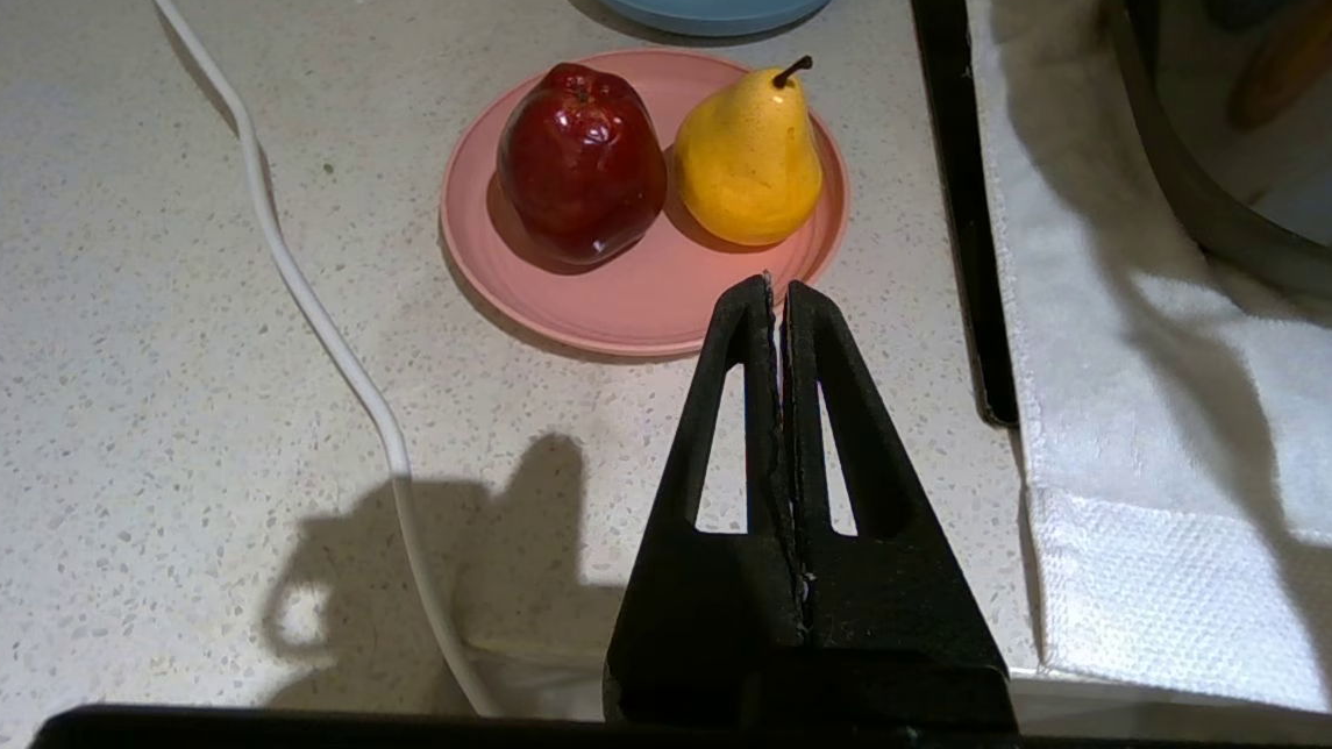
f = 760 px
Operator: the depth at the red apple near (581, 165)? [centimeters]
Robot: 28.9cm
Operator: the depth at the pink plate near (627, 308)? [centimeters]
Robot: 33.2cm
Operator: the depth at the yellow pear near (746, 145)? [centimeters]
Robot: 31.1cm
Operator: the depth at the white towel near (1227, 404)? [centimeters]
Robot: 31.4cm
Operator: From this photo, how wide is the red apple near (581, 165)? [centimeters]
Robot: 6.4cm
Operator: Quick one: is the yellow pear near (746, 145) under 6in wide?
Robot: Yes
